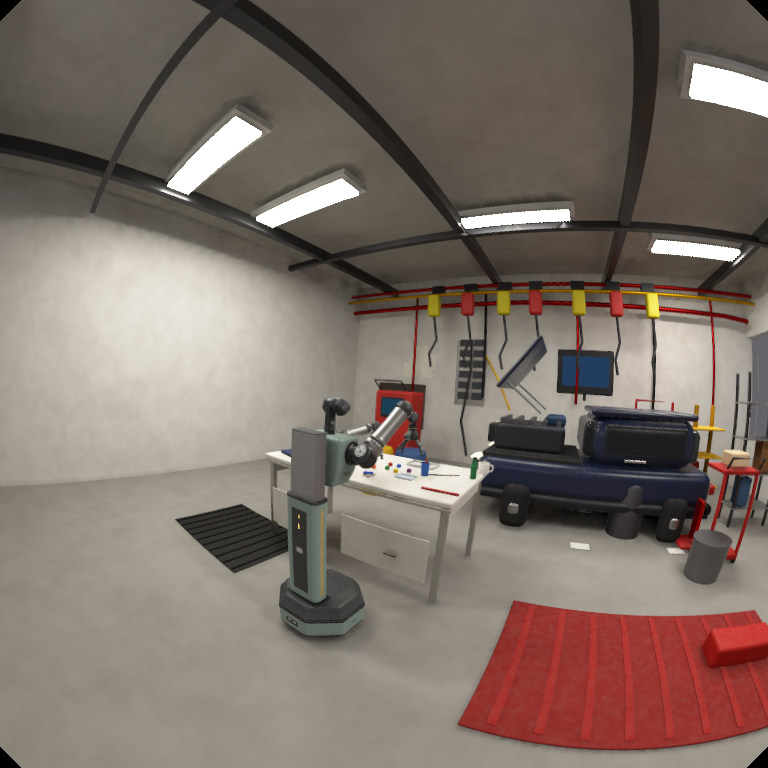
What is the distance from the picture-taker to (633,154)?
162.7 centimetres

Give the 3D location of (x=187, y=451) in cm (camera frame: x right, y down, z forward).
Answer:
(-309.3, 106.2, 427.9)

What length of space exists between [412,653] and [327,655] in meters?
0.492

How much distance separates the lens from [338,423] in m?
7.515

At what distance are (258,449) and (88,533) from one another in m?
3.745

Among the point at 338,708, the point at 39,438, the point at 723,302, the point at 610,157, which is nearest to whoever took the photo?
the point at 338,708

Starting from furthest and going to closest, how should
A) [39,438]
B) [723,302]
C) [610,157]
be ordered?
[723,302] > [39,438] > [610,157]

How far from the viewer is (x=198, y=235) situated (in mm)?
4119

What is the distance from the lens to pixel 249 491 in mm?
3863

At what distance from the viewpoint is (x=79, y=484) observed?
264.5cm

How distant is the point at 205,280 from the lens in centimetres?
437.2

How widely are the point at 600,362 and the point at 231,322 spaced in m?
6.668

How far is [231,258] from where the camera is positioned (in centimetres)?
473.2

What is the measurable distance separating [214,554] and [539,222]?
5.014 m

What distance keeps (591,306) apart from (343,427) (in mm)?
6099

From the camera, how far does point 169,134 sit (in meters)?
2.032

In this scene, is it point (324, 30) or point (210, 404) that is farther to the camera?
point (210, 404)

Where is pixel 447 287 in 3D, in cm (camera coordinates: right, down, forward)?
(130.6, -198.5, 625.9)

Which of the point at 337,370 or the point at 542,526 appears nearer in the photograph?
the point at 542,526

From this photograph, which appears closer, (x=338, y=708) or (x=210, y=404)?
(x=338, y=708)

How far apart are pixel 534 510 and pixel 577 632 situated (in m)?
2.467

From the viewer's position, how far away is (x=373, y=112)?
1.932m

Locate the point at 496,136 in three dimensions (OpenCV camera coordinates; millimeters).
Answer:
(1080, -2376, 2275)
